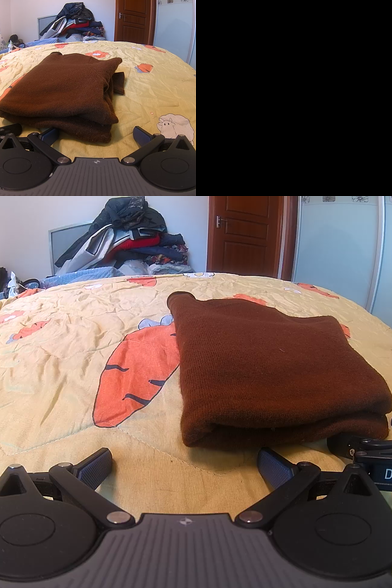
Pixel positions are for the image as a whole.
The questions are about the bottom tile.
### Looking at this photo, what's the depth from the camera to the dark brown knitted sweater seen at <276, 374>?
6.6 inches

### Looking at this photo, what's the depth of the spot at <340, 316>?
17.6 inches

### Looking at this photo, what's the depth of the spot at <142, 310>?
15.0 inches

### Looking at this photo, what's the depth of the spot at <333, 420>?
5.8 inches

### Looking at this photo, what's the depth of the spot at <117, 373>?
8.7 inches

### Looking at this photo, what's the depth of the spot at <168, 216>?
72.5 inches

